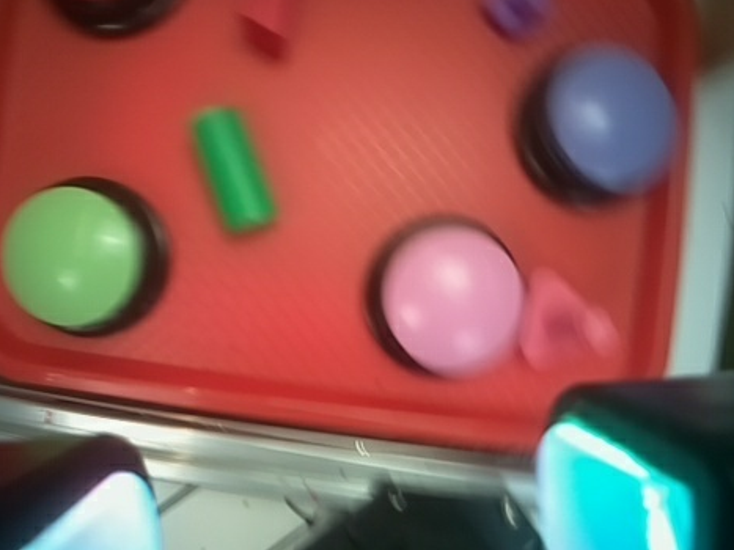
[request] Could you estimate how far the spot at (524, 271) is from the camera, in cm? Say it as you would aloud.
[reply] twenty-nine centimetres
[request] From the camera, how far is the spot at (367, 131), in cm? Say it as you would aloud.
[reply] twenty-nine centimetres
[request] How far away does the spot at (393, 143) sit from the point where this was shot, in cm? Say it as you would aloud.
[reply] twenty-nine centimetres
[request] Estimate depth: the spot at (250, 29). I need it in cm. Say it as you would aloud.
[reply] twenty-seven centimetres
[request] Distance of the spot at (3, 388) from the lens, in cm? Say it as you would aloud.
[reply] twenty-six centimetres
[request] Camera distance of the spot at (426, 7), in cm? Say it as you would aloud.
[reply] twenty-nine centimetres
